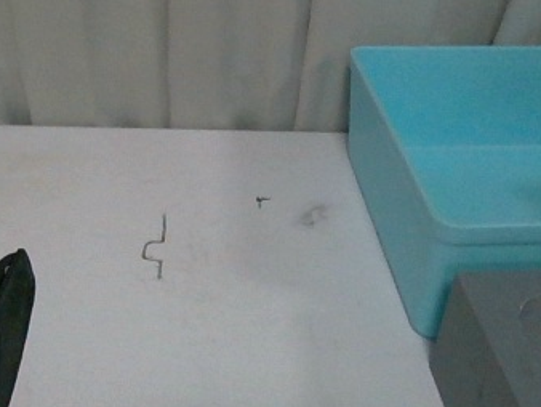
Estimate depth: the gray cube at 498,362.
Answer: 29.8 centimeters
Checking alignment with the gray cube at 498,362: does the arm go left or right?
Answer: Right
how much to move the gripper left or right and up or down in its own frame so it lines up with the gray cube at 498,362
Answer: 12.1 centimeters to the right, 17.6 centimeters down
